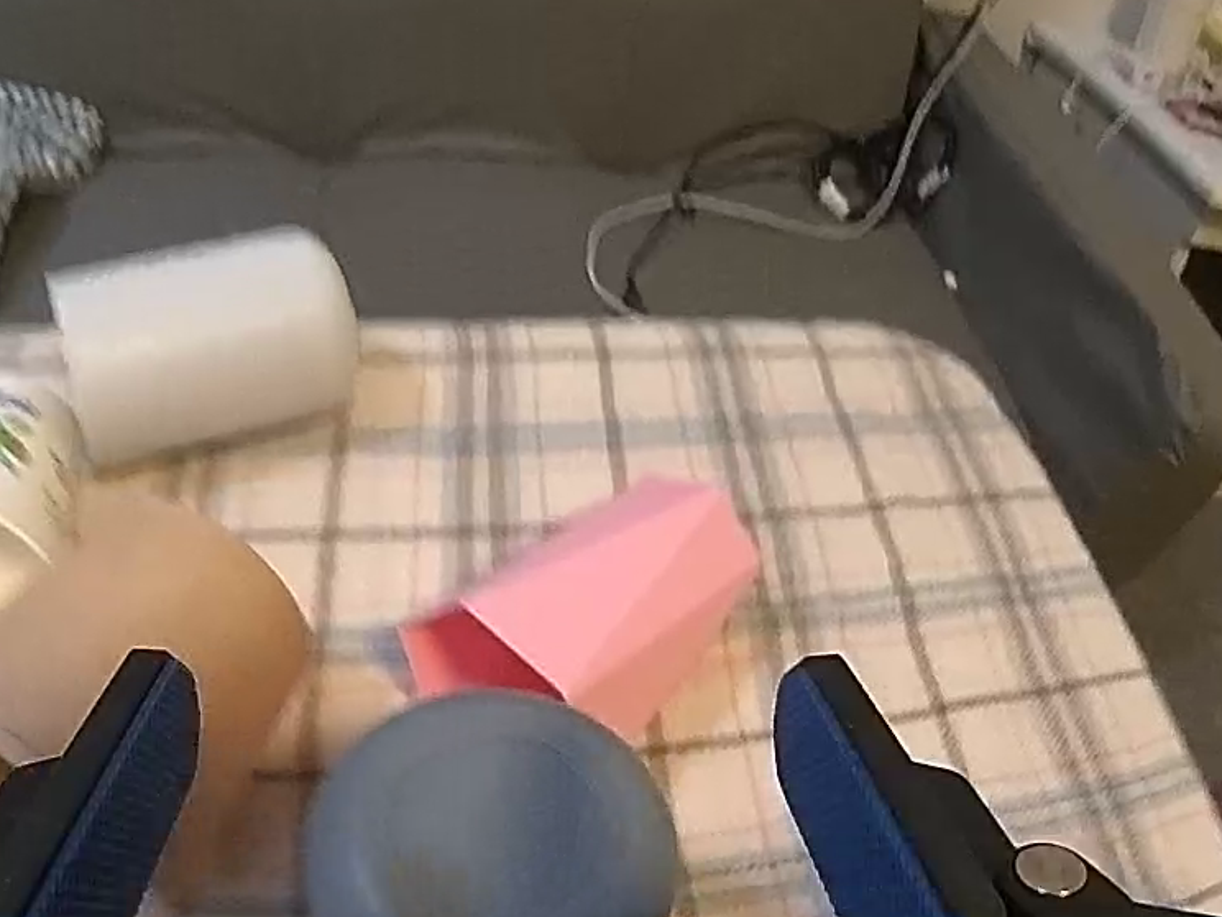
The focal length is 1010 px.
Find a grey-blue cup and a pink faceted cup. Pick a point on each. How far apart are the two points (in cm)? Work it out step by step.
Grey-blue cup: at (485, 903), depth: about 15.4 cm
Pink faceted cup: at (593, 605), depth: about 25.5 cm
Gap across the image: about 4.2 cm
Depth gap = 25.5 - 15.4 = 10.1 cm
Straight-line distance = sqrt(gap across the image^2 + depth gap^2) = sqrt(4.2^2 + 10.1^2) = 10.9 cm
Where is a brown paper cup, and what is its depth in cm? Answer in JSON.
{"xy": [133, 592], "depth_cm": 22.7}
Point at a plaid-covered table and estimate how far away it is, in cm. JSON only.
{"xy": [930, 531], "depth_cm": 35.9}
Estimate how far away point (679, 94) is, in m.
0.917
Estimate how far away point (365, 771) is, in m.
0.172
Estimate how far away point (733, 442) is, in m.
0.389
